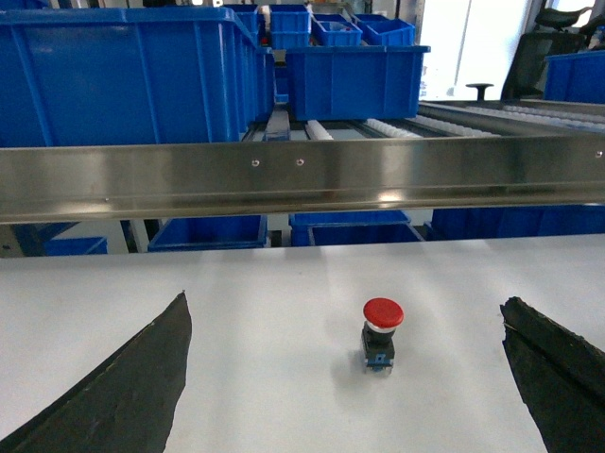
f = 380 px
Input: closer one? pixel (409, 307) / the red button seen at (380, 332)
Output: red button seen at (380, 332)
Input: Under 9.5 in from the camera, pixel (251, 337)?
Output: no
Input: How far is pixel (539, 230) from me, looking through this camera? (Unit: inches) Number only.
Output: 35.5
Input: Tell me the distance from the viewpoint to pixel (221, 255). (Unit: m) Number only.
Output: 0.573
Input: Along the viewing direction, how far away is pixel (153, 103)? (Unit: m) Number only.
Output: 0.465
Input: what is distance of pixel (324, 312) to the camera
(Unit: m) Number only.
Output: 0.468
